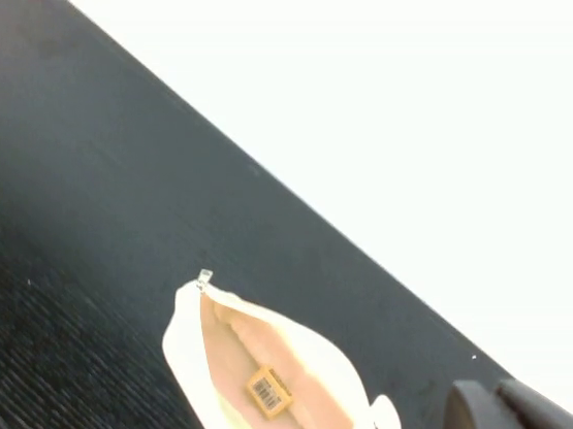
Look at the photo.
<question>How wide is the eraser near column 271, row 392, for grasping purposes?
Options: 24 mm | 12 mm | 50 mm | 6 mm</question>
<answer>24 mm</answer>
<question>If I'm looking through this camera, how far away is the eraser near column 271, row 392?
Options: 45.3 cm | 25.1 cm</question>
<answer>45.3 cm</answer>
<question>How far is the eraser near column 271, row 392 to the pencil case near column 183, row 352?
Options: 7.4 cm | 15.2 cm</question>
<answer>7.4 cm</answer>
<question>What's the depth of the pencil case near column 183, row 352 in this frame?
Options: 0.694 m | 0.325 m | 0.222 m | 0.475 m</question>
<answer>0.475 m</answer>
